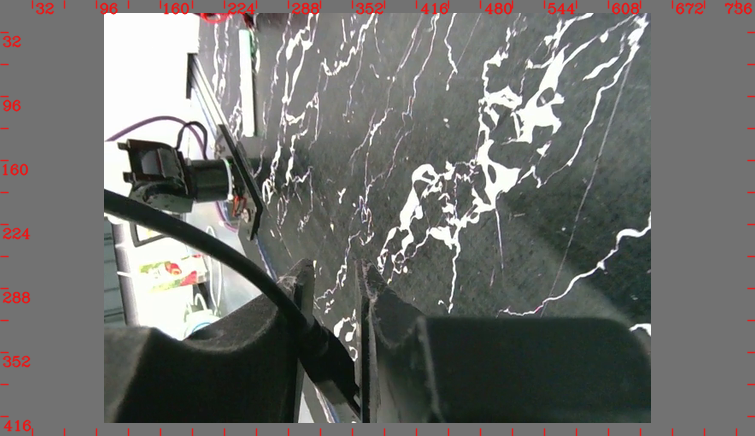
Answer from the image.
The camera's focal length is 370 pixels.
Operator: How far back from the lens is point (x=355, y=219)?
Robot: About 300 mm
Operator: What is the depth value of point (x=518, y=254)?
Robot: About 189 mm
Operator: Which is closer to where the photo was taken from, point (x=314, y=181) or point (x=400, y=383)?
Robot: Point (x=400, y=383)
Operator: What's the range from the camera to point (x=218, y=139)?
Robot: About 576 mm
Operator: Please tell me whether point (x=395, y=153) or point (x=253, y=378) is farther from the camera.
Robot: Point (x=395, y=153)
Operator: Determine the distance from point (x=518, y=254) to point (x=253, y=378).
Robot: About 155 mm
